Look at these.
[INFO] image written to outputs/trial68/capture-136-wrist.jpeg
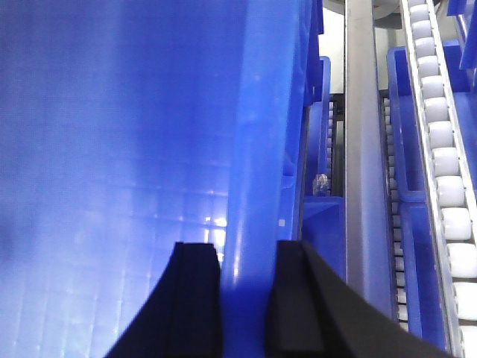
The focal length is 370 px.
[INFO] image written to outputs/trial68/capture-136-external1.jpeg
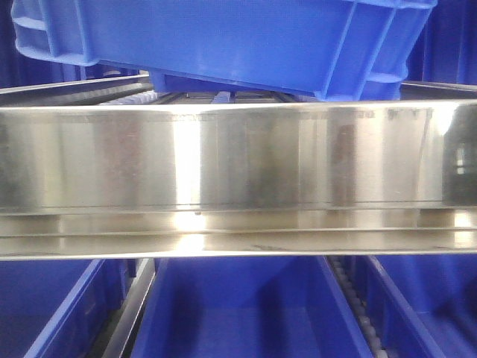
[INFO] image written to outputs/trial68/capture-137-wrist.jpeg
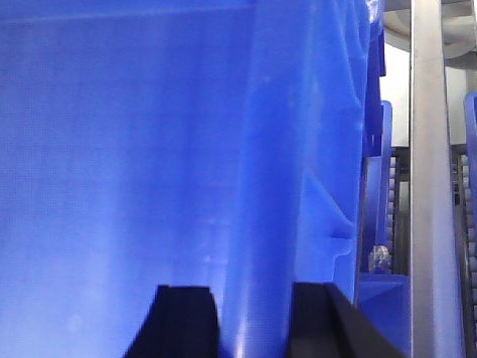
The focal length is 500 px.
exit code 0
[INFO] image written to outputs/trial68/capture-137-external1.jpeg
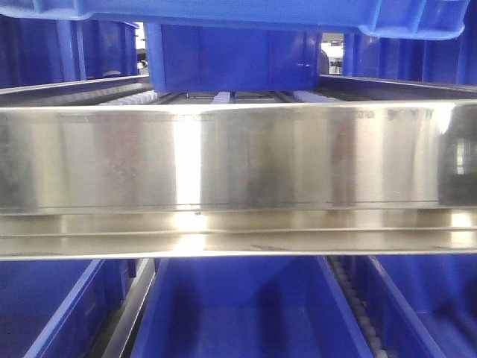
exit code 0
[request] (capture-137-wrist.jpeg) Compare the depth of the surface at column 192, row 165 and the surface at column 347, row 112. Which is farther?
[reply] The surface at column 192, row 165
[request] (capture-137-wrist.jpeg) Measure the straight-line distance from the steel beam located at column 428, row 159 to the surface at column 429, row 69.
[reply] 0.138 m
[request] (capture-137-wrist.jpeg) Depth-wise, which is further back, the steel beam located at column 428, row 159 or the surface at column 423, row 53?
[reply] The surface at column 423, row 53
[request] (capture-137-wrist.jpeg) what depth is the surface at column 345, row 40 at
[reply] 0.207 m
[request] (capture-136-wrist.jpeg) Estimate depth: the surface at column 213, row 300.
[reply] 0.085 m
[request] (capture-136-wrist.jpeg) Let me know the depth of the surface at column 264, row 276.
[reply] 0.090 m
